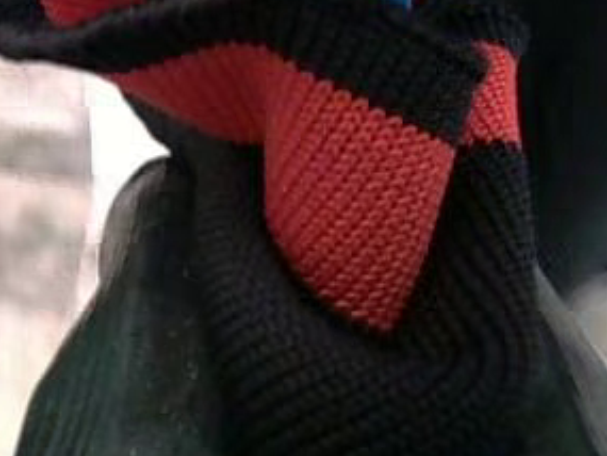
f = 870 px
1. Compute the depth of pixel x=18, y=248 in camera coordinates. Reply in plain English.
I'd estimate 0.883 metres.
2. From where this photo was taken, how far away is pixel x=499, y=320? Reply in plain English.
About 0.059 metres.
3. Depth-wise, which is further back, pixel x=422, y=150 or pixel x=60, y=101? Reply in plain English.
Pixel x=60, y=101 is further away.
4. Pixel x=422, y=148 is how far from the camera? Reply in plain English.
0.057 metres or so.
